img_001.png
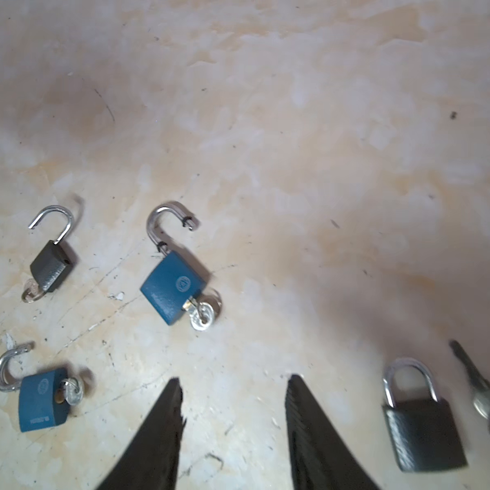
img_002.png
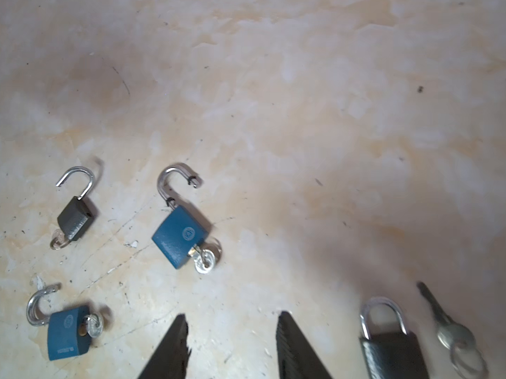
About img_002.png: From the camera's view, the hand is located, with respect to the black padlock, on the left.
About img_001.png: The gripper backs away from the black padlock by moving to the left.
